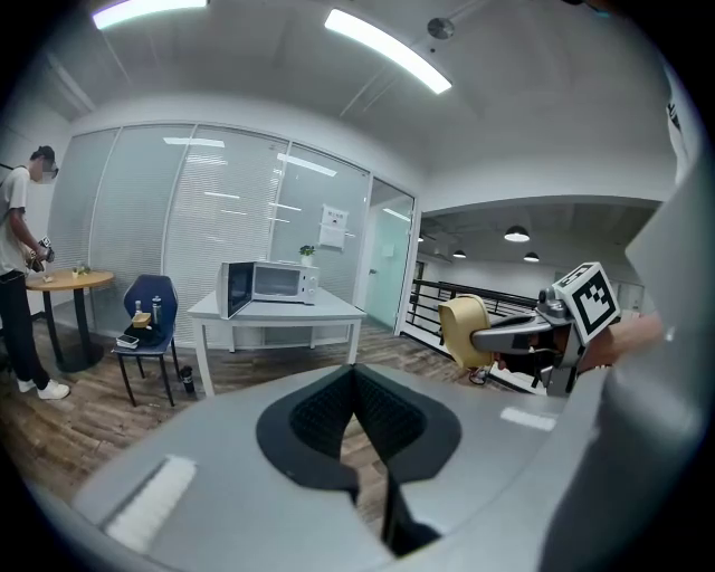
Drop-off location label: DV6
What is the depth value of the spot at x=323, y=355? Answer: 6.1ft
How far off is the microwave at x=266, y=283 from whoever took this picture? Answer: 3.3ft
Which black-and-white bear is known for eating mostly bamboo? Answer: The giant panda
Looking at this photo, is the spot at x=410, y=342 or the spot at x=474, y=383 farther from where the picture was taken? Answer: the spot at x=410, y=342
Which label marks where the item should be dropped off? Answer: The drop-off location is labelled DV6.
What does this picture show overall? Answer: It is a fisheye view from a gripper in a bright office-like room, with furniture in front of a glass partition, a person standing at the left, and another gripper holding a yellowish object at the right.
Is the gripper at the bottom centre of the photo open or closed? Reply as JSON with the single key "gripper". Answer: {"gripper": "closed"}
